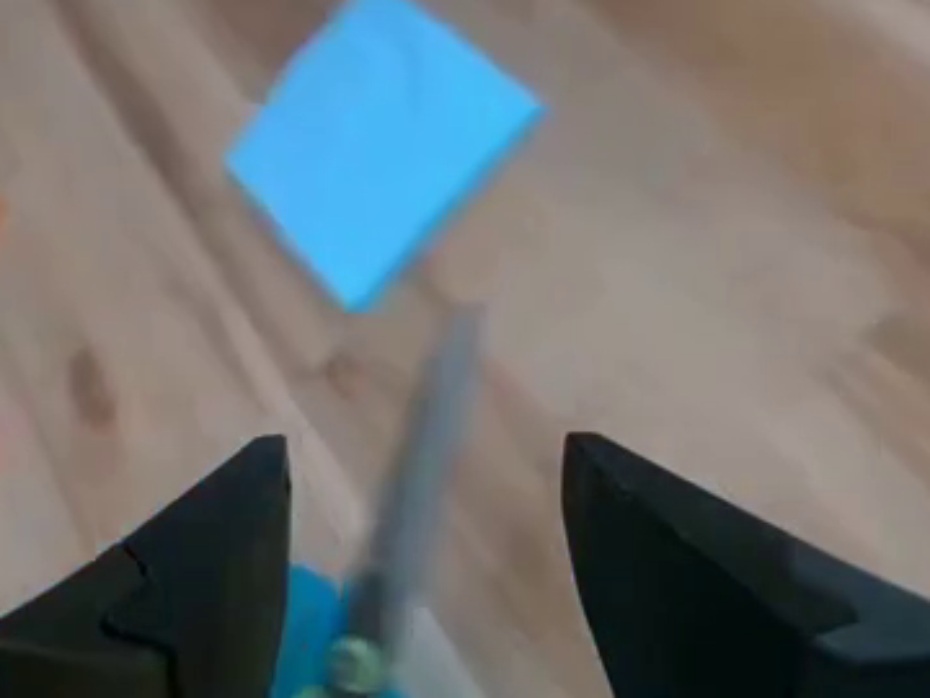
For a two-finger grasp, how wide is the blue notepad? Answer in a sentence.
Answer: In reality, the blue notepad is 7.7 cm wide.
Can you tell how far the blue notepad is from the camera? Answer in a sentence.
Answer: The blue notepad has a depth from the camera of 24.1 cm.
